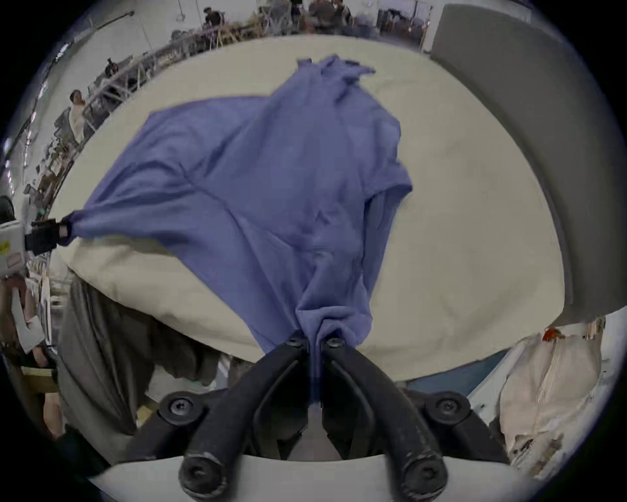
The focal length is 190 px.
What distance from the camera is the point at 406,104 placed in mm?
251

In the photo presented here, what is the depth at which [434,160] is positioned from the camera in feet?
0.655

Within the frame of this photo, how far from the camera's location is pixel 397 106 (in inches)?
9.61

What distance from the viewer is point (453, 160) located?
0.200 m

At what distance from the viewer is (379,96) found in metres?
0.256
